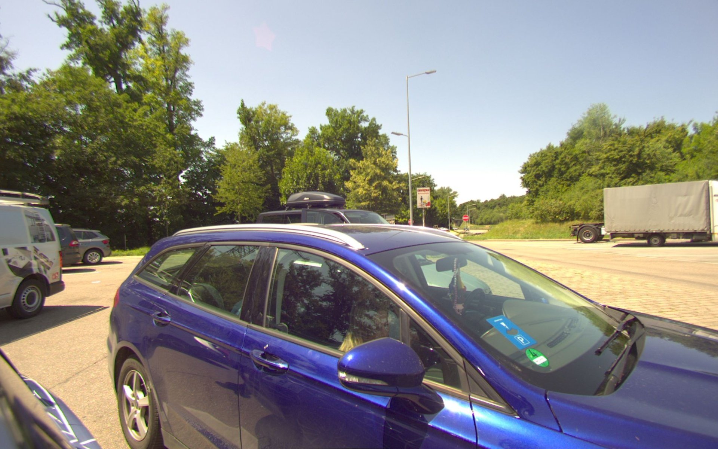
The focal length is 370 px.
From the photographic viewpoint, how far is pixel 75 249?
13.3 m

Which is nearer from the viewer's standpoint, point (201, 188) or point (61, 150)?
point (61, 150)

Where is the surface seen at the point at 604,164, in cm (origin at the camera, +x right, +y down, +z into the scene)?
(2553, -585, 3789)

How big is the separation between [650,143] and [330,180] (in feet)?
103

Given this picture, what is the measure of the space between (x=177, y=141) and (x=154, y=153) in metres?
6.67

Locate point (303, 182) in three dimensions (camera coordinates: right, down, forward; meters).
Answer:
(-4.57, -3.61, 34.01)

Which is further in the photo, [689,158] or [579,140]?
[579,140]

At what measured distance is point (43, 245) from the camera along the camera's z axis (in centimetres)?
671

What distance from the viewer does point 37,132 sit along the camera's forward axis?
25216 mm

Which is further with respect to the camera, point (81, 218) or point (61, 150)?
point (81, 218)

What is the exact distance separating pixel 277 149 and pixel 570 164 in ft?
120

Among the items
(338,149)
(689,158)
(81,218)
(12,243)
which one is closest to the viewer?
(12,243)

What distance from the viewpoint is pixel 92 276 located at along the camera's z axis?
12276 mm

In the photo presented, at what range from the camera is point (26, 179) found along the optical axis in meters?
21.3

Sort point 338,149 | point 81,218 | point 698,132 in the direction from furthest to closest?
point 338,149 > point 698,132 > point 81,218

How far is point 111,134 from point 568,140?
2418 inches

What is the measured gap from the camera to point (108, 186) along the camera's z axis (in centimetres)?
2702

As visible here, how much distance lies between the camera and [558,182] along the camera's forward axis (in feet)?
146

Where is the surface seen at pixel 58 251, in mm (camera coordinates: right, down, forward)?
(-5633, 518, 7126)

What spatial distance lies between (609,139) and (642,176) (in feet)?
45.2

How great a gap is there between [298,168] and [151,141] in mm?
12612

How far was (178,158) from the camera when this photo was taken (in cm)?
3143

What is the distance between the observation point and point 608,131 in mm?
41836
